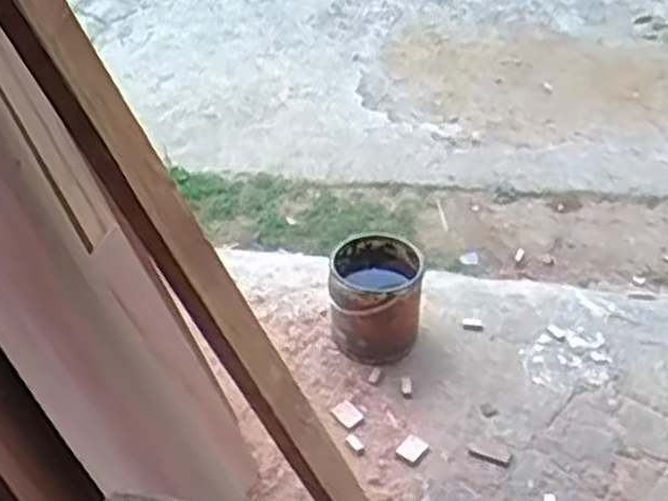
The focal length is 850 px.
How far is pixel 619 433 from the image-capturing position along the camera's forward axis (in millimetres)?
1526

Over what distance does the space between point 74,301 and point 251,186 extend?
1.321 m

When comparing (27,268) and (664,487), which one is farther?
(664,487)

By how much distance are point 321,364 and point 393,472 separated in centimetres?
27.8

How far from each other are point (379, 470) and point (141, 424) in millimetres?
531

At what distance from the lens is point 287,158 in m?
2.364

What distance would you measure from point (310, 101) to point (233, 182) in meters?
0.464

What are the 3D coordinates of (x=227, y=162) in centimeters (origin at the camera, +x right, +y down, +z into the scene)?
(-29.4, -24.4, 234.2)

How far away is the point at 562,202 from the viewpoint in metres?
2.173

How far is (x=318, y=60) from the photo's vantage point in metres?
2.846

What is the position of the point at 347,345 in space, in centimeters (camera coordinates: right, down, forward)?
(2.6, 18.4, 166.0)

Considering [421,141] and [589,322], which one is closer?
[589,322]

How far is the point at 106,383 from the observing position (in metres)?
1.015

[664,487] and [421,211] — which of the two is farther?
[421,211]

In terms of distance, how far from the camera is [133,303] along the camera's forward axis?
45.57 inches

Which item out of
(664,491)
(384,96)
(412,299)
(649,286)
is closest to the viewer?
(664,491)

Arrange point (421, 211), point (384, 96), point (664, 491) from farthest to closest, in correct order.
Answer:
point (384, 96), point (421, 211), point (664, 491)

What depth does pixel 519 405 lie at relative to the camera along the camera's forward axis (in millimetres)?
1570

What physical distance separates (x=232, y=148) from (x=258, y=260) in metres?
0.566

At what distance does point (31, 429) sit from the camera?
890mm

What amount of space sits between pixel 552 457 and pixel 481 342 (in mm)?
286

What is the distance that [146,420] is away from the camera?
42.97 inches

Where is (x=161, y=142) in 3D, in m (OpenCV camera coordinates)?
(-0.492, -0.306, 2.403)
